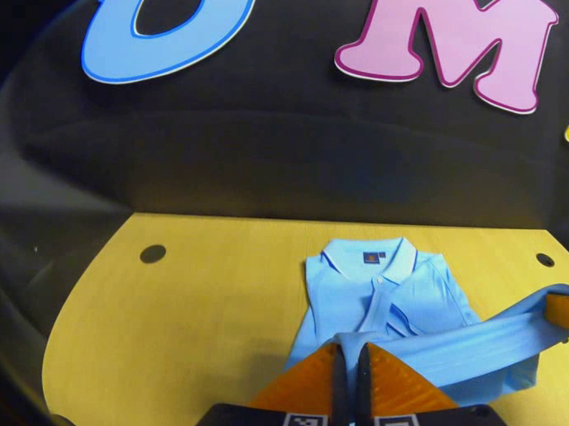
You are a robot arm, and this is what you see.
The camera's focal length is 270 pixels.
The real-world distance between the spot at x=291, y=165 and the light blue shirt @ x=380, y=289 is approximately 25.8 centimeters.
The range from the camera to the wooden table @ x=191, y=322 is 32.3 centimeters.
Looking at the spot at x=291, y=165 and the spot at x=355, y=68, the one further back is the spot at x=291, y=165.
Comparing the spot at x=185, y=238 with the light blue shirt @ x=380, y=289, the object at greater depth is the spot at x=185, y=238.
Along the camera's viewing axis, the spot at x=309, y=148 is 38.8 centimeters out.
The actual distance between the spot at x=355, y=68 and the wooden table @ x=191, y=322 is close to 42.8 centimeters.
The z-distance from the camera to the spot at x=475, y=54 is 23.4 centimeters.
